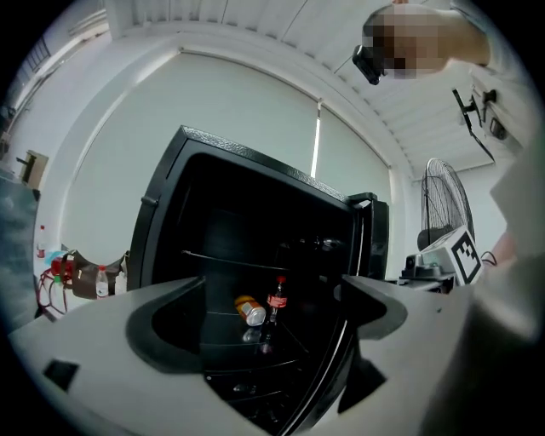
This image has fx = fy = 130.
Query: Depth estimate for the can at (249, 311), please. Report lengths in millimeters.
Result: roughly 312 mm
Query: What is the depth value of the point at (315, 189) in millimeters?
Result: roughly 210 mm
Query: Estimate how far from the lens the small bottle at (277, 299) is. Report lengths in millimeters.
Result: roughly 339 mm
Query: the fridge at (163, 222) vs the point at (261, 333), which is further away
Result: the point at (261, 333)
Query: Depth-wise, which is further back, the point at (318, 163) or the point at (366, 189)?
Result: the point at (366, 189)
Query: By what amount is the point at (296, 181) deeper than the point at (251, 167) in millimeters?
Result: roughly 27 mm
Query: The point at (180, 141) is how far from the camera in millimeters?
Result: roughly 131 mm
